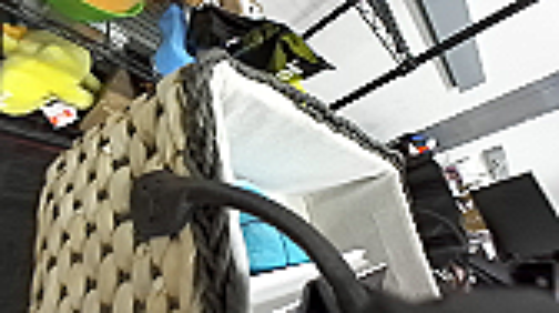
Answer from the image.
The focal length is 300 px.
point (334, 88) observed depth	4.7 ft
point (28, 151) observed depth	3.0 ft
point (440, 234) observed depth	4.3 ft
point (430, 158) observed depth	4.8 ft
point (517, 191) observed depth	6.0 ft
